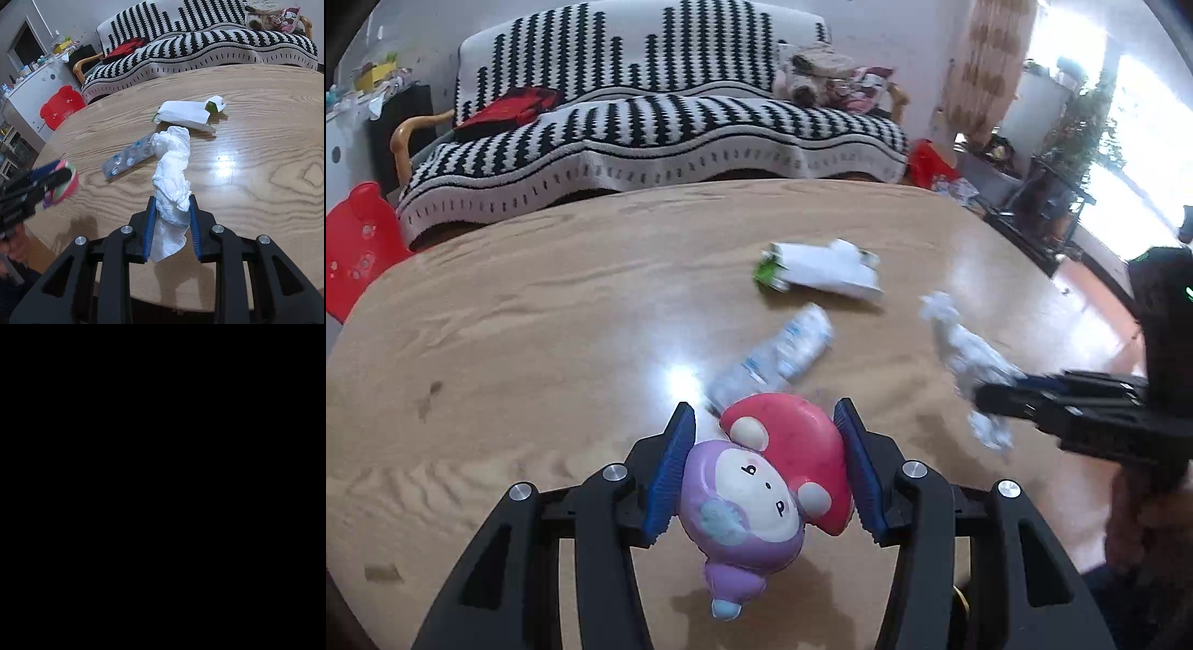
Q: Which of point (262, 73) or the crumpled white-and-green paper bag near (187, 115) is the shorter distance from the camera? Tell me briefly.
A: The crumpled white-and-green paper bag near (187, 115) is closer.
Q: How far apart, point to point, are the crumpled white-and-green paper bag near (187, 115) and the silver blister pack near (130, 159)? A rough figure will do. Tell me briefly.
A: approx 116mm
Q: distance from camera to the black-and-white striped sofa near (196, 39)? A rough figure will do. Tell me briefly.
A: Estimated at 617mm.
Q: For this image, determine the depth of the silver blister pack near (130, 159). A rough figure will do. Tell me briefly.
A: Roughly 241mm.
Q: Judging from the image, how far is the black-and-white striped sofa near (196, 39) from the twisted white tissue near (171, 181)? A rough figure will do. Tell me briefly.
A: About 864mm.
